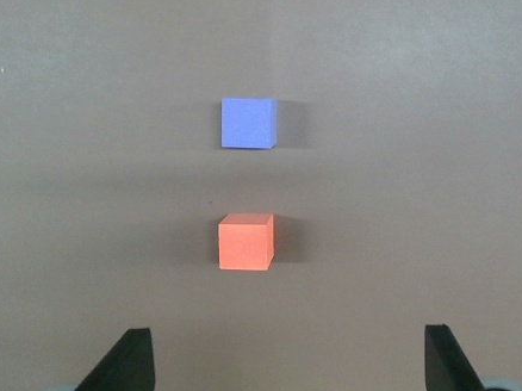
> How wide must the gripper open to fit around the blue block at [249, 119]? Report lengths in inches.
2.6 inches.
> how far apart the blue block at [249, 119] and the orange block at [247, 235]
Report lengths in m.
0.146 metres.
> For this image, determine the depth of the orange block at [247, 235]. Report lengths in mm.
583 millimetres.
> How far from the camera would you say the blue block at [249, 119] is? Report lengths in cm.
56.0 centimetres.
